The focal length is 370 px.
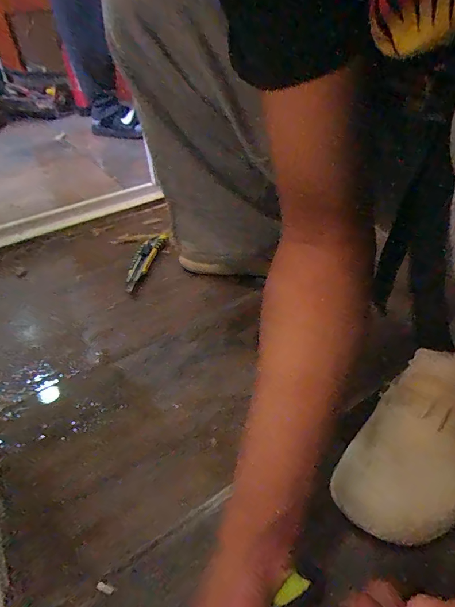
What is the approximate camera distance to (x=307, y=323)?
28.1 cm

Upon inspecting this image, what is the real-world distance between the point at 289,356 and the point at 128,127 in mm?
1385

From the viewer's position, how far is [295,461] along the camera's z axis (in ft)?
0.813

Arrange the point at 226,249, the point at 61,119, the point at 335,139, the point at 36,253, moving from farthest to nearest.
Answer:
the point at 61,119, the point at 36,253, the point at 226,249, the point at 335,139

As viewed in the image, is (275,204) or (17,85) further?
(17,85)

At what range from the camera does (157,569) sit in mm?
302

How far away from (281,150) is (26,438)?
0.394 meters

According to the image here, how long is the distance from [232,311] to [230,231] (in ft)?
0.425

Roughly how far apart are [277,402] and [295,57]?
22.8 centimetres

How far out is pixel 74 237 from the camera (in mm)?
767

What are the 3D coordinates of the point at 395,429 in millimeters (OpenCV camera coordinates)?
(148, 111, 322)

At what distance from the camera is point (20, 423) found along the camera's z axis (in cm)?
42.3

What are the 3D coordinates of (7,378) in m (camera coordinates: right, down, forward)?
(-0.287, 0.098, 0.477)

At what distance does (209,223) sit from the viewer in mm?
456

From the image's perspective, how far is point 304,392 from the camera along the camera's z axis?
269 mm

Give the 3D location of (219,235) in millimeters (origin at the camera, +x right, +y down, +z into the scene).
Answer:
(-10, -88, 475)

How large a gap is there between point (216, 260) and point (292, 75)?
30.0 centimetres

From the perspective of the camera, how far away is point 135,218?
814 mm

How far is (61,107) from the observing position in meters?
1.800

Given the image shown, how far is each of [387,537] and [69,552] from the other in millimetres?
267

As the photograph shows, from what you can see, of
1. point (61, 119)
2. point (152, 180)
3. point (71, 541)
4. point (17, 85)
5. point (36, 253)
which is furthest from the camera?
point (17, 85)

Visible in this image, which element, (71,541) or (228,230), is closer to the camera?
(71,541)

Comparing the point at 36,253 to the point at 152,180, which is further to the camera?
the point at 152,180
